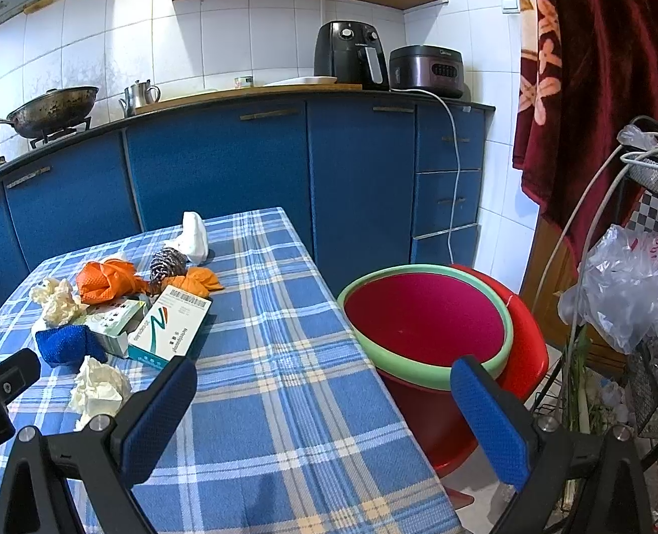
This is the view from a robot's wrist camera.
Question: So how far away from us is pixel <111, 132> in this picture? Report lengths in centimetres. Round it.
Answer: 53

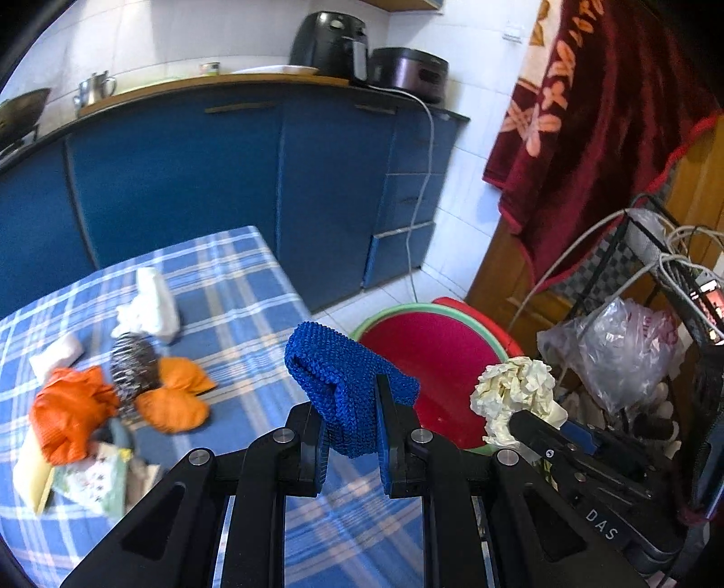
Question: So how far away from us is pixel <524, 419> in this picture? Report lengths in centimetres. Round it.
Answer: 14

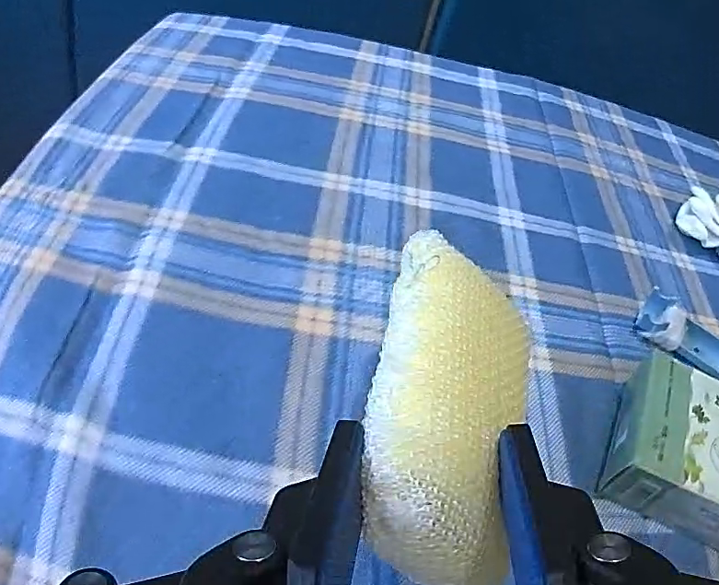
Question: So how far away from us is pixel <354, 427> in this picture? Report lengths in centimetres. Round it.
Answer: 12

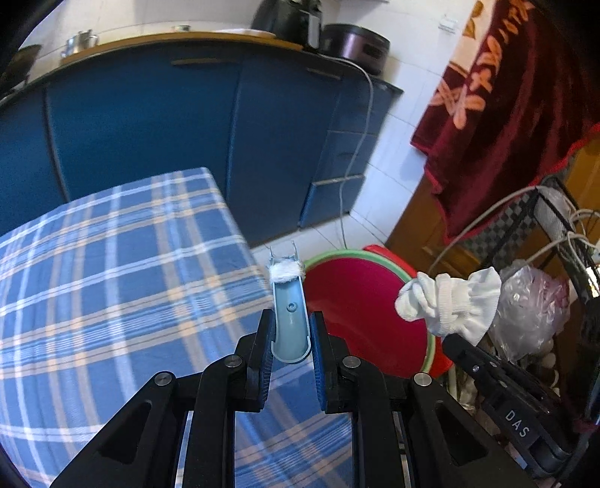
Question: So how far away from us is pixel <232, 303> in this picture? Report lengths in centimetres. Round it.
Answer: 20

